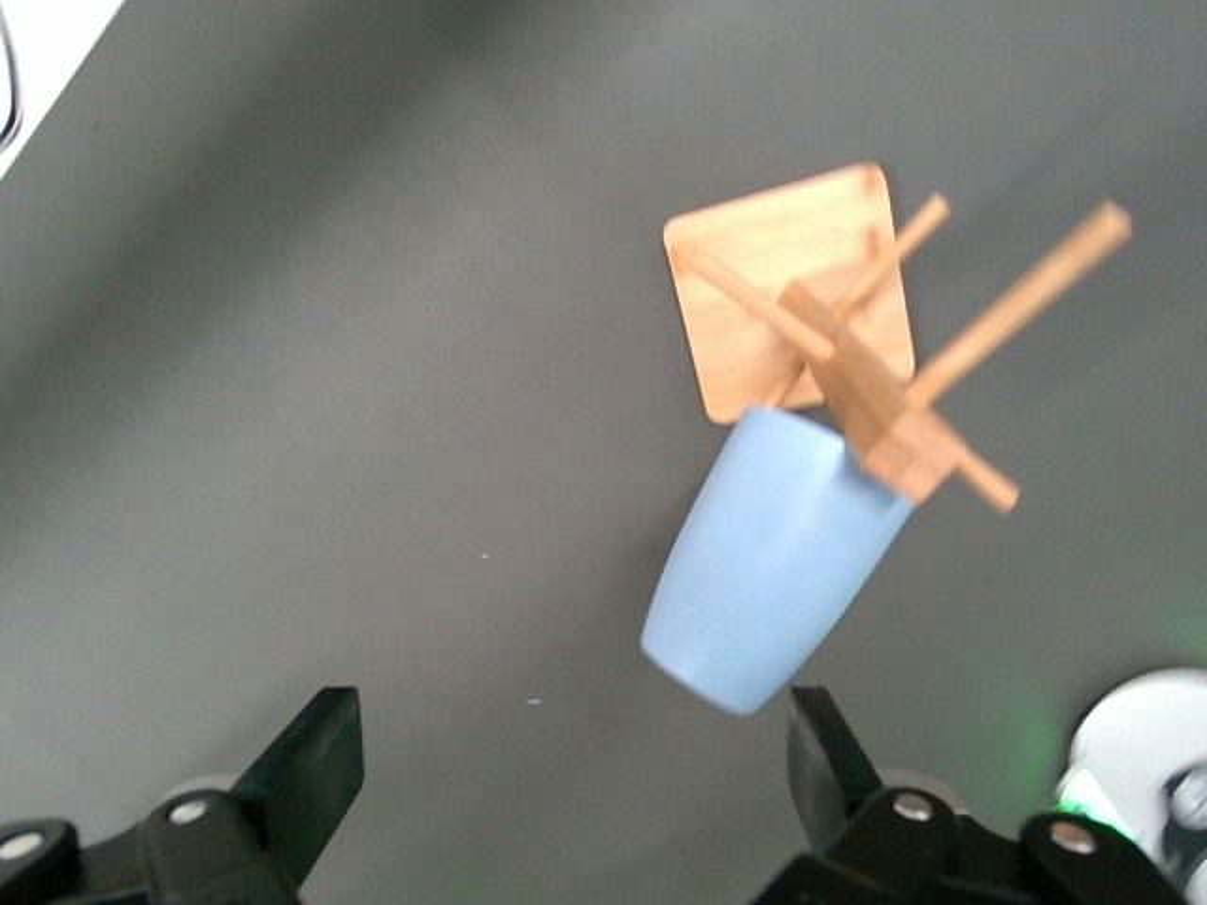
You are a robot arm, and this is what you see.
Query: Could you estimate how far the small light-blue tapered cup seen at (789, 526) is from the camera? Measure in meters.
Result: 0.265 meters
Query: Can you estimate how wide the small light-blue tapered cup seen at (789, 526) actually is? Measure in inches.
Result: 2.7 inches
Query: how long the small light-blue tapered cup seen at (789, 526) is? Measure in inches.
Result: 4.2 inches
